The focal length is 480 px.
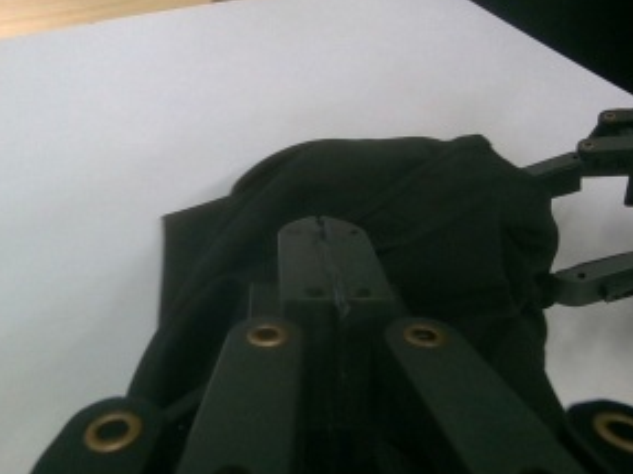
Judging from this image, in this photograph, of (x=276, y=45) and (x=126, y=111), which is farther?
(x=276, y=45)

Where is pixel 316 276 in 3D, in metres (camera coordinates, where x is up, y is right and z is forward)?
(-0.008, 0.000, 0.093)

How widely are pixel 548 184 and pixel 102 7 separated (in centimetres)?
34.7

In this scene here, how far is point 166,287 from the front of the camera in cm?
20.4

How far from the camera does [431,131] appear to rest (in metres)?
0.347

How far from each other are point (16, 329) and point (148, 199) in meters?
0.086

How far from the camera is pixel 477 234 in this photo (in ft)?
0.605

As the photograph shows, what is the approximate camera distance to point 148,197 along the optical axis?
0.764ft

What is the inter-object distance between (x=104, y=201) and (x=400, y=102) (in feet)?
0.753

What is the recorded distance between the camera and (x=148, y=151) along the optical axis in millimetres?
252

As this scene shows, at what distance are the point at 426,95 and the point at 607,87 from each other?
8.82 inches

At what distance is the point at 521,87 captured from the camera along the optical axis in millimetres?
433

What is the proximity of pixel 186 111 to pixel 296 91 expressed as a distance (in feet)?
0.275

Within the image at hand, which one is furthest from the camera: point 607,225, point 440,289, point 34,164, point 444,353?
point 607,225

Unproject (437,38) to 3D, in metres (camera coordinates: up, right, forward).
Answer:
(0.183, 0.111, 0.450)

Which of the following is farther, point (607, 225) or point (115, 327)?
point (607, 225)

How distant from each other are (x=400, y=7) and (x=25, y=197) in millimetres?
397

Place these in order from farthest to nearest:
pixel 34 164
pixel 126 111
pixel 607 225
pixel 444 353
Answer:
pixel 607 225
pixel 126 111
pixel 34 164
pixel 444 353

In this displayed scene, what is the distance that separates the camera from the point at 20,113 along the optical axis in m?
0.241

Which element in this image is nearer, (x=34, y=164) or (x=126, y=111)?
(x=34, y=164)

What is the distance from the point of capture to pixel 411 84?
0.381 meters

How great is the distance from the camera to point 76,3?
358 mm

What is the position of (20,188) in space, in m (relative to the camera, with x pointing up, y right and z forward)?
(0.023, -0.139, 0.212)
